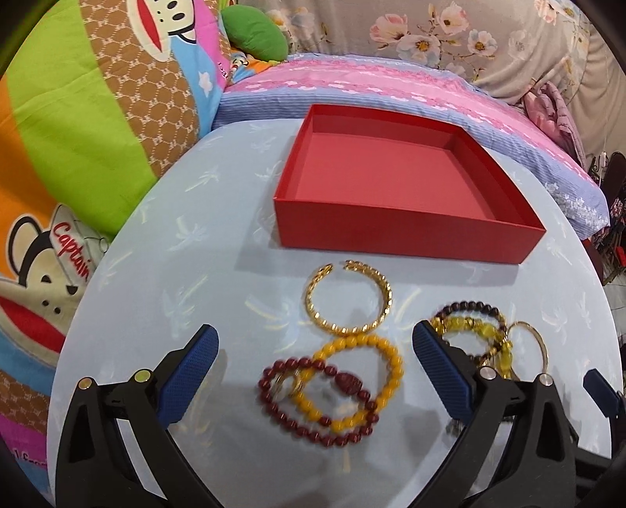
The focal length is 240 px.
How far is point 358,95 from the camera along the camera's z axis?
1.310 ft

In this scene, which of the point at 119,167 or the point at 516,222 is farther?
the point at 119,167

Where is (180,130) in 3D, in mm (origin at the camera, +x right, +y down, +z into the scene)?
(-209, -196, 303)

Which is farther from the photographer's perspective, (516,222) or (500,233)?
(516,222)

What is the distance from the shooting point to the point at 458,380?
0.212ft

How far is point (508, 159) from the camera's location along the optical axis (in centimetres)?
34.6

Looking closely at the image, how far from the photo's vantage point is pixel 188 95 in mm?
299

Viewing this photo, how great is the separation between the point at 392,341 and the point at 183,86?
450mm

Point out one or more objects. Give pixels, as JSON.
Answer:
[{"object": "beaded bracelets", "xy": [333, 387]}]

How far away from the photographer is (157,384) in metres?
0.062

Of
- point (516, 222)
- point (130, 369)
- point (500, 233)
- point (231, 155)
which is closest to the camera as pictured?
point (130, 369)

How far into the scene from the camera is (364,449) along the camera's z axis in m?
0.103

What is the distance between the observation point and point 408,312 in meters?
0.159

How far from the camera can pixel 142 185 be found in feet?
0.841

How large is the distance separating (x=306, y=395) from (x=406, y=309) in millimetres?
91

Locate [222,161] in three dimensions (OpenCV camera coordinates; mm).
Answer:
(-123, -125, 293)

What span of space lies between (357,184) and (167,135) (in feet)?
0.934

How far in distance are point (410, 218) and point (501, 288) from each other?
0.382ft
